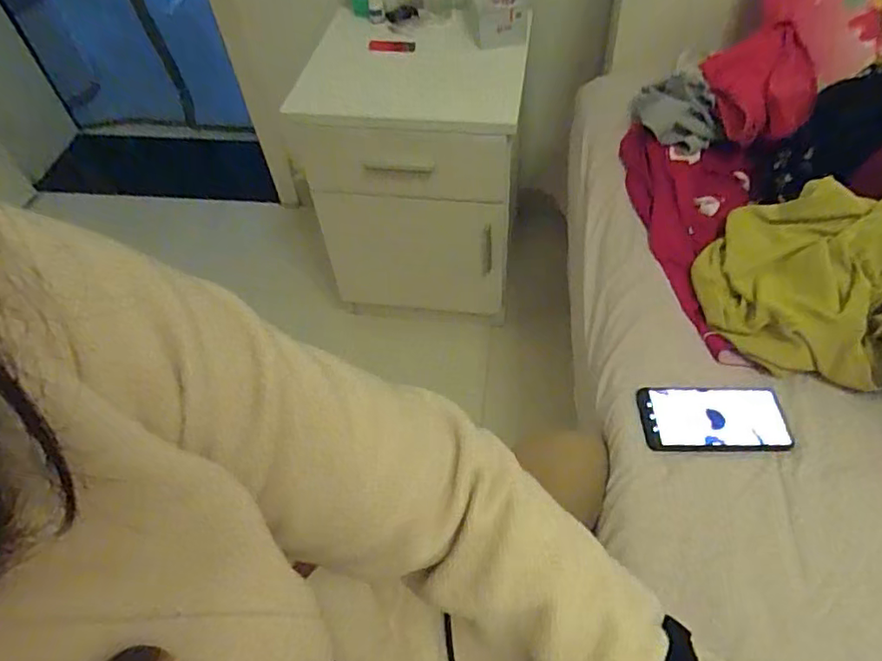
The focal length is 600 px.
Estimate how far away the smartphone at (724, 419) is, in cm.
67.7
